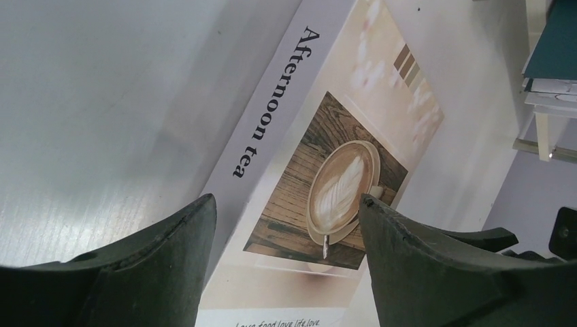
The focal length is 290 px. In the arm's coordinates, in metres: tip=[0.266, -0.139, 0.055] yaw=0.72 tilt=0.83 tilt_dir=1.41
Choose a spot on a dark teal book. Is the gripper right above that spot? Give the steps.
Dark teal book: pixel (552, 65)
Spot straight below the gripper: (278, 194)
Error right in the picture ≈ 0.273 m
Error up in the picture ≈ 0.056 m
Picture right, in the arm's axes = (cos(yaw), sin(yaw)) = (cos(0.72), sin(0.72)) = (0.752, 0.659)
Picture up, in the arm's axes = (-sin(yaw), cos(yaw)) = (-0.659, 0.752)
Move = error right × picture right + error up × picture up = 0.273 × (0.752, 0.659) + 0.056 × (-0.659, 0.752) = (0.168, 0.222) m
Goal = tip + move = (0.266, -0.139) + (0.168, 0.222) = (0.434, 0.083) m
Distance to move = √(0.168² + 0.222²) = 0.278 m
Lined up (within 0.02 m)? 0.278 ≥ 0.02, so no
